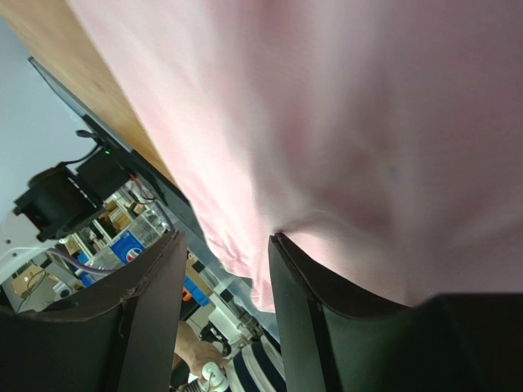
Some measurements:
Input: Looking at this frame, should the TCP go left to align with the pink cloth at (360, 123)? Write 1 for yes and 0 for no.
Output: 0
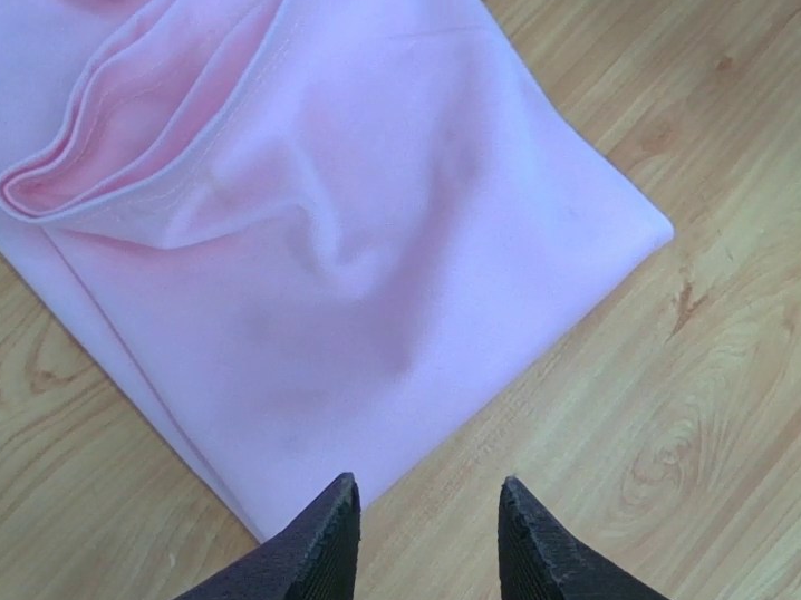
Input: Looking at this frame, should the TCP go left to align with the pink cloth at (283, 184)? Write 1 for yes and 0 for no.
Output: 1
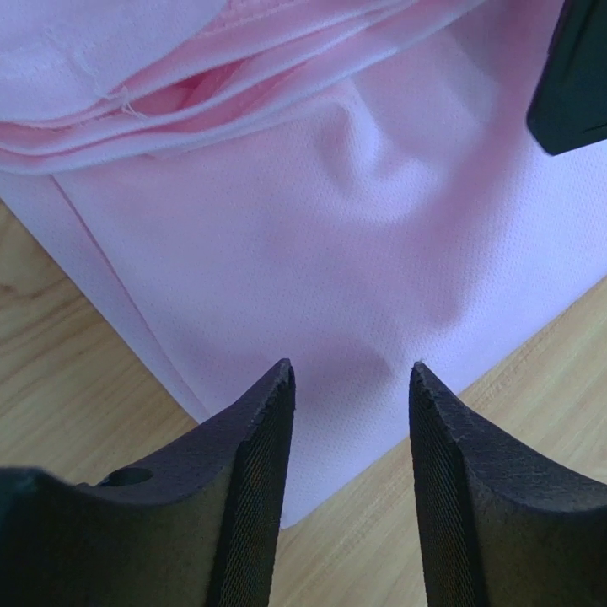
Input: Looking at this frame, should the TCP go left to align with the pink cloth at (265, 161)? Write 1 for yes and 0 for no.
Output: 1
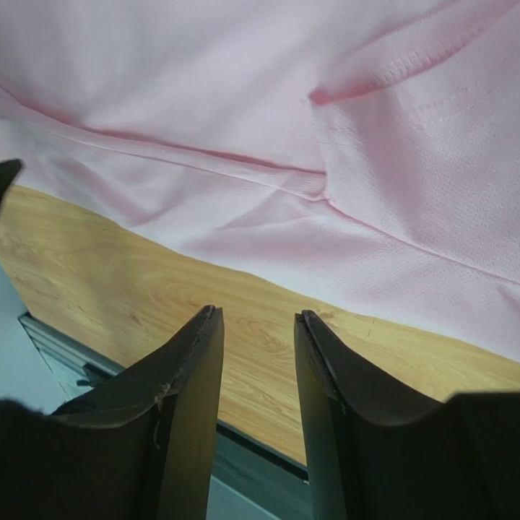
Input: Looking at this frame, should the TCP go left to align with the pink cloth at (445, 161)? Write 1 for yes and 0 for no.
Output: 0
